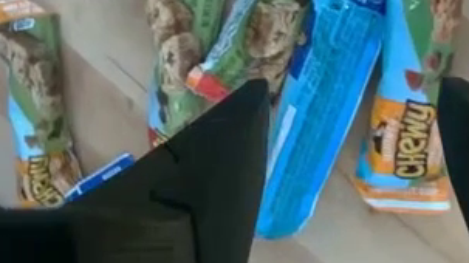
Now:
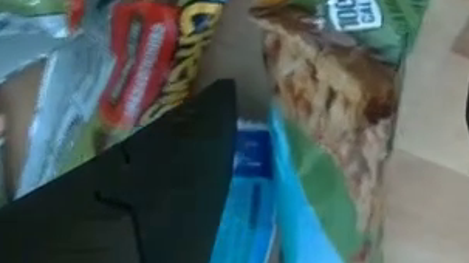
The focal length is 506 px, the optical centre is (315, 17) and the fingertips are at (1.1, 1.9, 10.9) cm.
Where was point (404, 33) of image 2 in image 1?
out of view
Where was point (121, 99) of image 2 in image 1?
out of view
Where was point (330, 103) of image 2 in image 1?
out of view
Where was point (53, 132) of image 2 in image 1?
out of view
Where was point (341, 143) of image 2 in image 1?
out of view
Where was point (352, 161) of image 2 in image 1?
out of view
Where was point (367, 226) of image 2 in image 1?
[440, 38]
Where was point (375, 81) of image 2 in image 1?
out of view
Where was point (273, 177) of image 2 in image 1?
[386, 10]
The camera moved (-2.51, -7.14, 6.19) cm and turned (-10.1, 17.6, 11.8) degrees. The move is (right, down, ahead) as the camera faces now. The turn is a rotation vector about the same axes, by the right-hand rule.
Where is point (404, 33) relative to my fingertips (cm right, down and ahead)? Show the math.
In image 1: out of view, so can't triangulate
Depth ~ 10.4 cm
Right of the camera = (x - centre x) * depth / focal length = (404 - 315) * 10.4 / 506 = 1.8 cm
Down from the camera = (y - centre y) * depth / focal length = (33 - 17) * 10.4 / 506 = 0.3 cm
Offset = (right, down, depth) - fingertips = (1.8, 0.3, 10.4) - (1.1, 1.9, 10.9) = (0.7, -1.6, -0.5) cm
Would closing now pinch that exact spot? maybe
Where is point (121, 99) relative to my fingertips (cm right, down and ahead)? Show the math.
In image 1: out of view, so can't triangulate
Depth ~ 10.4 cm
Right of the camera = (x - centre x) * depth / focal length = (121 - 315) * 10.4 / 506 = -4.0 cm
Down from the camera = (y - centre y) * depth / focal length = (99 - 17) * 10.4 / 506 = 1.7 cm
Offset = (right, down, depth) - fingertips = (-4.0, 1.7, 10.4) - (1.1, 1.9, 10.9) = (-5.1, -0.2, -0.5) cm
Would closing now pinch that exact spot? no
